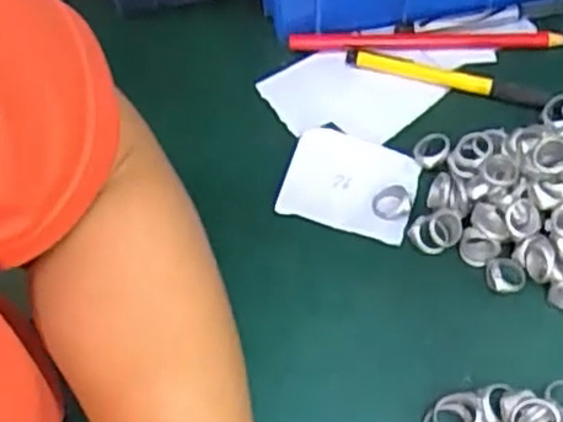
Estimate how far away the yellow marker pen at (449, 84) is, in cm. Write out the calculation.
Opposite edges: (347, 54), (547, 101)
Physical size across the view ≈ 12.4 cm
Apparent size = √((547 - 347)² + (101 - 54)²) = 205 px
Focal length ≈ 740 px
Depth = focal length · physical size / apparent size = 740 · 12.4 / 205 = 44.8 cm
